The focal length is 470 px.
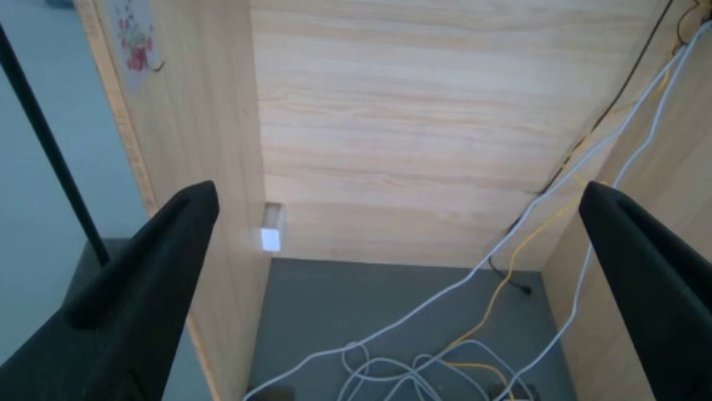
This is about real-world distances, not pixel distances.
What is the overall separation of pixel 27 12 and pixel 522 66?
163.7 centimetres

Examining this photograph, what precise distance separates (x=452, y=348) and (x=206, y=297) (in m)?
0.667

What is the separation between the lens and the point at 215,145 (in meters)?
0.610

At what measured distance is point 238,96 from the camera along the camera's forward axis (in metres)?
0.733

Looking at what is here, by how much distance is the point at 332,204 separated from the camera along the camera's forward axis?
109.3cm

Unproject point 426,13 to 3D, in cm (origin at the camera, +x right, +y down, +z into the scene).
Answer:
(11.5, -30.1, 79.5)

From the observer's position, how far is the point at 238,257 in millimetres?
817

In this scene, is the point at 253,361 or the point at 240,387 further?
the point at 253,361

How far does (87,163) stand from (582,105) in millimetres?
1217

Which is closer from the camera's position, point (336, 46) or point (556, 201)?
point (336, 46)

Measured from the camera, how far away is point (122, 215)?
127.1 cm

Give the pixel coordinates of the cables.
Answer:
(411, 377)

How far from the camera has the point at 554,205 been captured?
3.591 ft

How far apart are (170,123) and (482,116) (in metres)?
0.646

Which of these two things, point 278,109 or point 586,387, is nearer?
point 278,109

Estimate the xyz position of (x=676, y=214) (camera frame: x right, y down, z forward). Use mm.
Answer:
(543, 24, 808)

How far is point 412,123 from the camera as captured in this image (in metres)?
0.945

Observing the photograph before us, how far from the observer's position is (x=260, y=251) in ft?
3.418
